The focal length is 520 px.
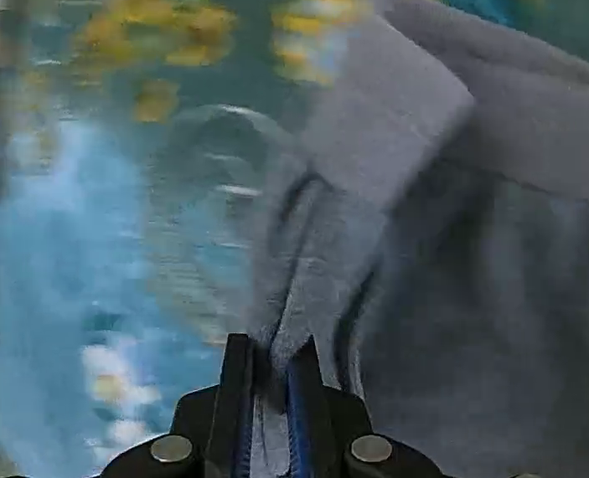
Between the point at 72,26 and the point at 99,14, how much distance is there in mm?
30

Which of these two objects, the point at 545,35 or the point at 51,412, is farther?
the point at 51,412

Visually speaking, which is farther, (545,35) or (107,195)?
(107,195)

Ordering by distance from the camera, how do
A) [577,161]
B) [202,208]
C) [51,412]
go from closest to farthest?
[577,161], [202,208], [51,412]

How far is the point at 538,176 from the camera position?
0.556 ft

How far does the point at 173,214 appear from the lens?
30.2cm

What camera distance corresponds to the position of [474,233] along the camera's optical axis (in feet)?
0.58

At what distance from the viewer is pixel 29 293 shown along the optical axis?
0.41 metres

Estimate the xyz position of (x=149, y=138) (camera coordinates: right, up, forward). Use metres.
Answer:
(-0.087, 0.060, 0.296)

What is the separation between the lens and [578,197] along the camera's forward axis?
0.17 meters

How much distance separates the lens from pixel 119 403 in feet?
1.28

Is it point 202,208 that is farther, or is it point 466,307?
point 202,208

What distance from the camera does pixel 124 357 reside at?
0.37 meters

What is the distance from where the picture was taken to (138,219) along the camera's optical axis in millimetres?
319

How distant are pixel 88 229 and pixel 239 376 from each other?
0.29 meters

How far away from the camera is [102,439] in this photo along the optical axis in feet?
1.39

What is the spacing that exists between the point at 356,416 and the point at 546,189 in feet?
0.41

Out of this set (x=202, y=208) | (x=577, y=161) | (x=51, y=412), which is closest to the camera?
(x=577, y=161)

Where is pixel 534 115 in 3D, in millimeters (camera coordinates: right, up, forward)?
(85, 42, 163)

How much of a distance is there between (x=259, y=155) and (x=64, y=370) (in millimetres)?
294

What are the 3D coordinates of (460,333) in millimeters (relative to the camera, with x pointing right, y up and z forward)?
(60, -34, 176)

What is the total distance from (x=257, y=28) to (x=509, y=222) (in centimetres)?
15.4

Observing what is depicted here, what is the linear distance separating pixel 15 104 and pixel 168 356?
232mm
